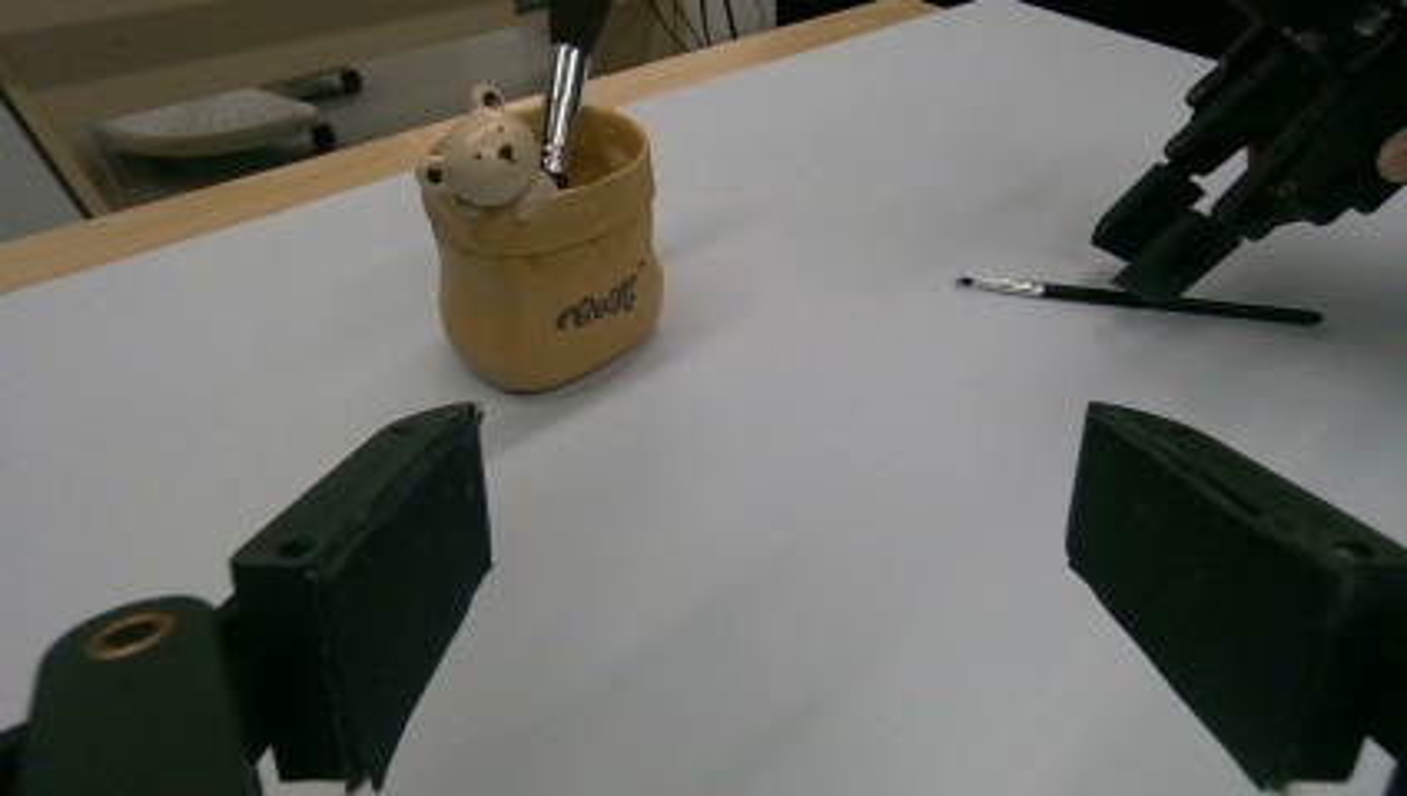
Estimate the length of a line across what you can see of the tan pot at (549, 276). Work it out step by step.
Real size ≈ 7.2 cm
Edge pixels: (444, 268), (650, 234)
Size in pixels = √((650 − 444)² + (268 − 234)²) = 209 px
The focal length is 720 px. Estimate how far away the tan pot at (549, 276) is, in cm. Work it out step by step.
Distance from the camera = focal length × real size / size in pixels = 720 × 7.2 / 209 = 24.8 cm
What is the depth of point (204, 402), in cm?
26.8
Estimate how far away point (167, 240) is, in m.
0.38
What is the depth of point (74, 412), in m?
0.26
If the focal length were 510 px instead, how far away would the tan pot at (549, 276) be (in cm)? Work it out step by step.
Distance from the camera = focal length × real size / size in pixels = 510 × 7.2 / 209 = 17.6 cm
